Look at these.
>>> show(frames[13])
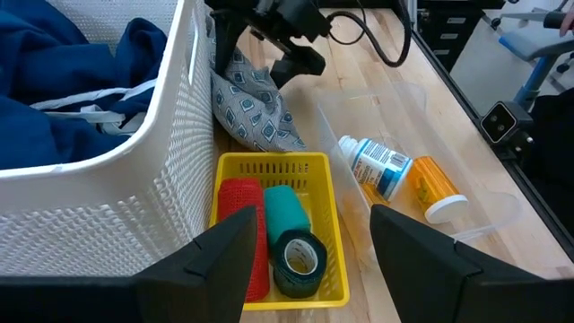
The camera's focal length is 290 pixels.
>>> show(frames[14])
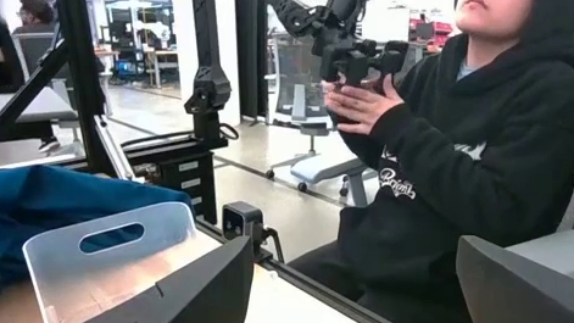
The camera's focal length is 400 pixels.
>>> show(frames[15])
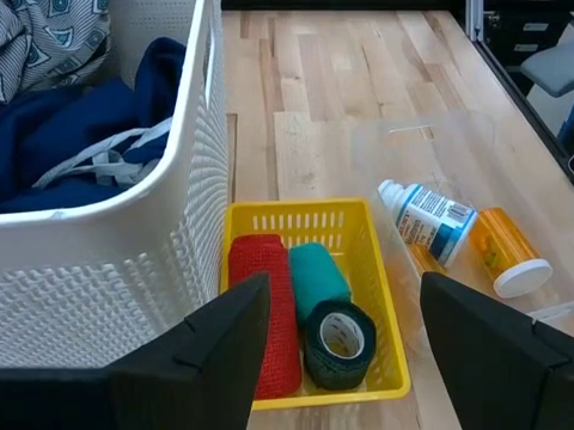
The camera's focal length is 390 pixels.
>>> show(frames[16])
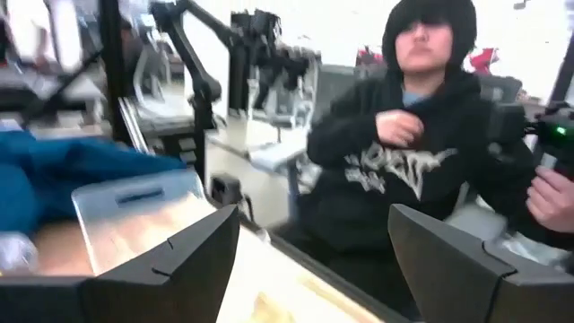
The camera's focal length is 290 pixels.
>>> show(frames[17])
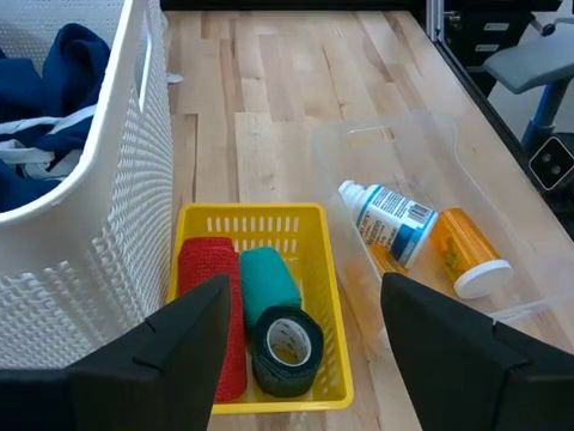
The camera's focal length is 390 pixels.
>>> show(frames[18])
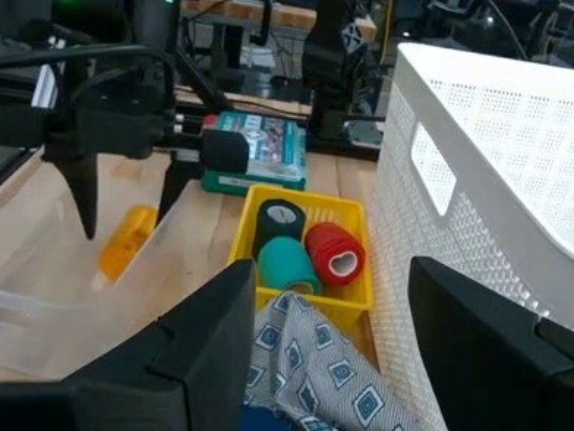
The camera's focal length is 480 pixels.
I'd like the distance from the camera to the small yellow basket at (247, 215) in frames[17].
I'd say 32.2 cm.

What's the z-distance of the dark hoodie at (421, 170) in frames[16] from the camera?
I'd say 51.2 cm.

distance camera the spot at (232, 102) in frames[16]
Maybe 362.3 cm.

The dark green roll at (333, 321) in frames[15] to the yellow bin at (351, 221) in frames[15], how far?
Approximately 9.9 cm.

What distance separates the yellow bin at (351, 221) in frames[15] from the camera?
33.0 cm, roughly.

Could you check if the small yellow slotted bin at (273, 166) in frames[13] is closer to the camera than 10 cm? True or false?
false

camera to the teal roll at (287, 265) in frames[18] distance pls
Roughly 39.9 cm from the viewpoint.

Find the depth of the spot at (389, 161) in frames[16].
About 53.1 cm from the camera.

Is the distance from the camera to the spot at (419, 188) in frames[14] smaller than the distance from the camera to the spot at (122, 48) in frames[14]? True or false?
true

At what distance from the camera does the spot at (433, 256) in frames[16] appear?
Close to 7.8 cm.

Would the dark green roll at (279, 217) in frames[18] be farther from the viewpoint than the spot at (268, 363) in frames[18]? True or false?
true

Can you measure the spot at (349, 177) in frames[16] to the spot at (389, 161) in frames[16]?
Estimated: 7.9 cm.

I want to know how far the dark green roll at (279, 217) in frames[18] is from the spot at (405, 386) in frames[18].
The distance is about 19.3 cm.

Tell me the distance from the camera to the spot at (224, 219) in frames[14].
Depth: 48.1 cm.

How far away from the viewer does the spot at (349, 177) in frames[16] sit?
Close to 55.9 cm.

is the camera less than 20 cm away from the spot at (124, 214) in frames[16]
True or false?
false

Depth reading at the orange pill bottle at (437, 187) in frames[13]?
Somewhere near 32.4 cm.

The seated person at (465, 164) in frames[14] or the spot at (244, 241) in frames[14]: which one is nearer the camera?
I'd say the spot at (244, 241) in frames[14].

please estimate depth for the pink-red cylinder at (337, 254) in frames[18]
About 39.0 cm from the camera.

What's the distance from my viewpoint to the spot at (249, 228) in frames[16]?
About 42.5 cm from the camera.

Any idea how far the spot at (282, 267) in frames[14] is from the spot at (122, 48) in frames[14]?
Estimated: 443.0 cm.

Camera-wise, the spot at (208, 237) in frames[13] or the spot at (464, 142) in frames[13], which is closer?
the spot at (208, 237) in frames[13]

